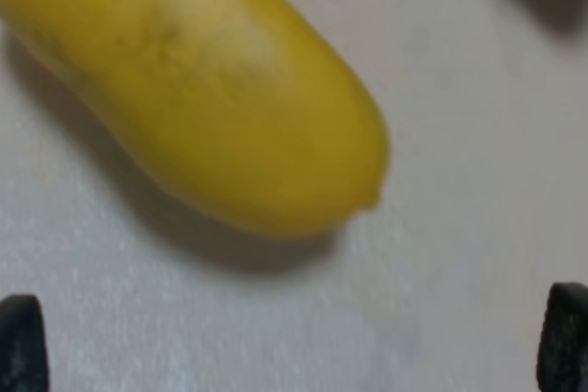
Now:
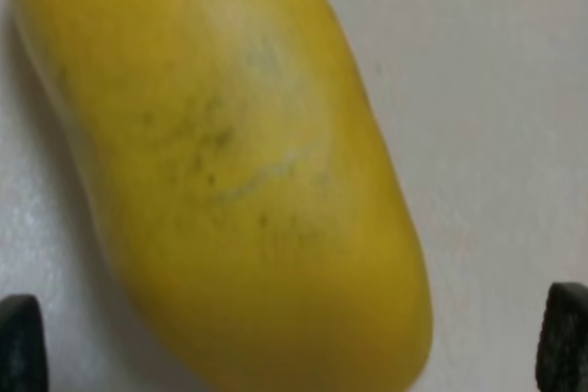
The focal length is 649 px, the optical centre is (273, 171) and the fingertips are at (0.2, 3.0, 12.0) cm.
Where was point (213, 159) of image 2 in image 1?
[172, 49]
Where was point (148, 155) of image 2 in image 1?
[130, 65]
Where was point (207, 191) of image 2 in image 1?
[178, 72]
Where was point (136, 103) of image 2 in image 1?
[108, 34]
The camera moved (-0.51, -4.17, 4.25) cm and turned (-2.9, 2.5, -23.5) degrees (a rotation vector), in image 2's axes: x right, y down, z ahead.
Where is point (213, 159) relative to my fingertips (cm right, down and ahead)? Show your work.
Same point in image 1: (172, 49)
Lens distortion: small
With the camera's turn undone = (172, 49) rotated by (2.9, -2.5, 23.5) degrees = (207, -22)
Parallax in y = -22 − 159 = -181 px
Pixels from centre = -22 − 171 = -193 px
Depth = (focal length × move down − pixels from centre × move ahead) / parallax = (649 × (-4.17) − (-193) × 4.25) / (-181) = (-2706.33 − (-820.25)) / (-181) = -1886.08 / (-181) = 10.4 cm
Right of the camera = (x − centre x) × depth / focal length = (213 − 273) × 10.4 / 649 = -1.0 cm
Down from the camera = (y − centre y) × depth / focal length = (159 − 171) × 10.4 / 649 = -0.2 cm
From the fingertips = (right, down, depth) − fingertips = (-1.0, -0.2, 10.4) − (0.2, 3.0, 12.0) = (-1.2, -3.2, -1.6) cm
Would closing now pinch that exact spot? no
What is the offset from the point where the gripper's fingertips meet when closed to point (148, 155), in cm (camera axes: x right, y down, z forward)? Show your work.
Same point in image 1: (130, 65)
Lens distortion: small
With the camera's turn undone = (130, 65) rotated by (2.9, -2.5, 23.5) degrees = (161, -25)
Parallax in y = -25 − 155 = -180 px
Pixels from centre = -25 − 171 = -196 px
Depth = (focal length × move down − pixels from centre × move ahead) / parallax = (649 × (-4.17) − (-196) × 4.25) / (-180) = (-2706.33 − (-833)) / (-180) = -1873.33 / (-180) = 10.4 cm
Right of the camera = (x − centre x) × depth / focal length = (148 − 273) × 10.4 / 649 = -2.0 cm
Down from the camera = (y − centre y) × depth / focal length = (155 − 171) × 10.4 / 649 = -0.3 cm
From the fingertips = (right, down, depth) − fingertips = (-2.0, -0.3, 10.4) − (0.2, 3.0, 12.0) = (-2.2, -3.3, -1.6) cm
Would closing now pinch that exact spot? no
